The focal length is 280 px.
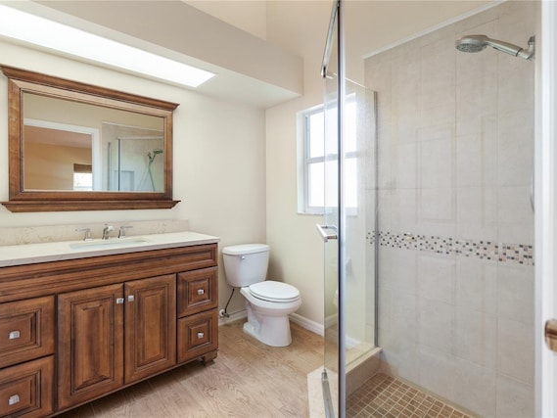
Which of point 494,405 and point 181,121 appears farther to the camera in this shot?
point 181,121

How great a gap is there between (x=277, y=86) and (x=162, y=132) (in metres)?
1.00

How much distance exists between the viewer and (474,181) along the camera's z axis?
1410 mm

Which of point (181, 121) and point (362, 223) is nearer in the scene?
point (362, 223)

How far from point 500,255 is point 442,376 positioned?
2.45ft

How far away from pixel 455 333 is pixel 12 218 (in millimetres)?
2612

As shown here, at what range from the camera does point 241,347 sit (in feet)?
7.20

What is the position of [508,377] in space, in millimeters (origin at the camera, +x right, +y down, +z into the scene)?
(1085, 793, 1307)

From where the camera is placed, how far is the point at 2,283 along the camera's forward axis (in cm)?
125

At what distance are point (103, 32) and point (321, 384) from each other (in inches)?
94.4

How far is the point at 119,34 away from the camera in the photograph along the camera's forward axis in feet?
5.20

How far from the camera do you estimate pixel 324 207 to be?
7.30ft

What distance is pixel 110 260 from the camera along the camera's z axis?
5.04 ft

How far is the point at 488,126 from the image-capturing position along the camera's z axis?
1.35 meters

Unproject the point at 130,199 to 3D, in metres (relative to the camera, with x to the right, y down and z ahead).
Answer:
(-1.09, -0.07, 2.09)

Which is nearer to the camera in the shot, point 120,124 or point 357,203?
point 357,203

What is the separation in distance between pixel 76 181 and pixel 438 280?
2344mm

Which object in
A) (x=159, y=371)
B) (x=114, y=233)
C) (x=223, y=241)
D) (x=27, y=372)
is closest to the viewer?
(x=27, y=372)

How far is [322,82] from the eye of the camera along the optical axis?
2317mm

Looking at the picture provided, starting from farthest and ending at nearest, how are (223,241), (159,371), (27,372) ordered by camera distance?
(223,241)
(159,371)
(27,372)

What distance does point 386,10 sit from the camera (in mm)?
1867

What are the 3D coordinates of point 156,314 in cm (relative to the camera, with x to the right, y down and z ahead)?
(-73, 63, 169)

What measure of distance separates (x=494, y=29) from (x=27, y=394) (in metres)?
2.78
